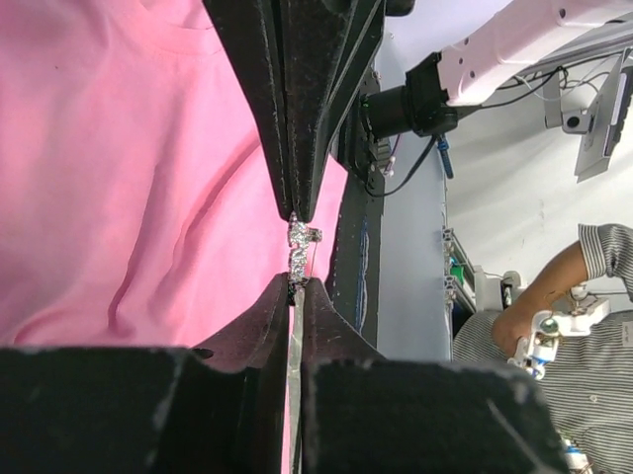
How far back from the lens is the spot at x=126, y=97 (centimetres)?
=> 22.4
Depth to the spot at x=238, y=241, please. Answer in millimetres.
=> 292
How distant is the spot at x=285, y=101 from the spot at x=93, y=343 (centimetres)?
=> 15.7
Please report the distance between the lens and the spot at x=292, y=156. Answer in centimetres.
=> 12.1
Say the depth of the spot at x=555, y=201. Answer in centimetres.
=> 138.0
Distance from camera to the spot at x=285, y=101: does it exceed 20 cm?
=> no
